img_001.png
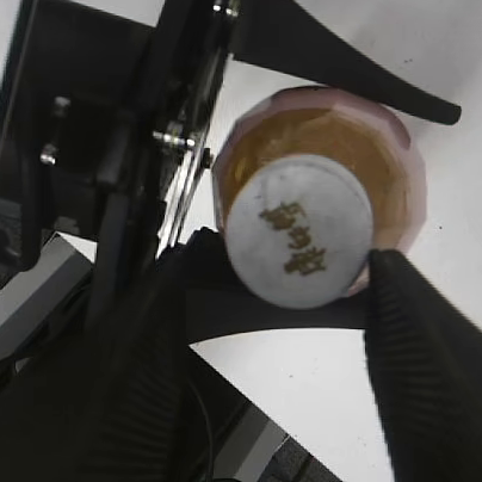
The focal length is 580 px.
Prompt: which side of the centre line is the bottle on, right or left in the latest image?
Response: right

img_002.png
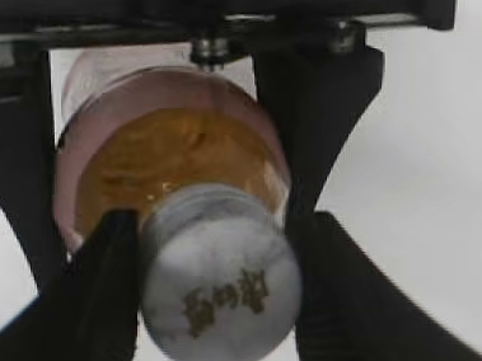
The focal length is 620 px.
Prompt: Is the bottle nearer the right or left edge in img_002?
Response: left

